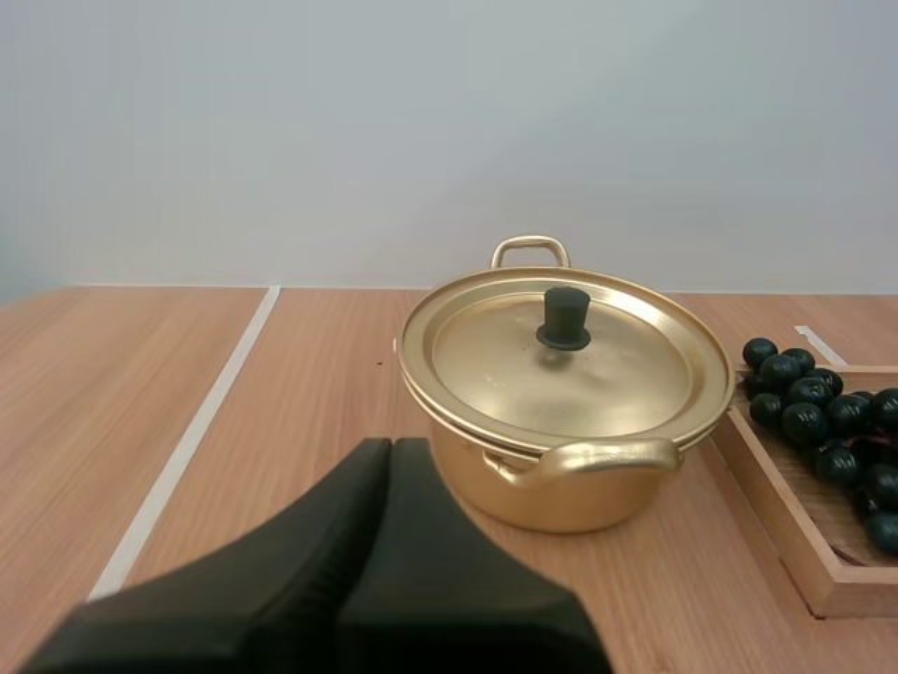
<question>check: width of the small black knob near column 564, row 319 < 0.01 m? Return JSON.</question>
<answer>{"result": false}</answer>
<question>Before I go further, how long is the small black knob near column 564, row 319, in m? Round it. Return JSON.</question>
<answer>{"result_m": 0.03}</answer>
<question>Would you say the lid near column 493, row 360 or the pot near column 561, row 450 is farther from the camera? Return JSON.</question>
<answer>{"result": "lid"}</answer>
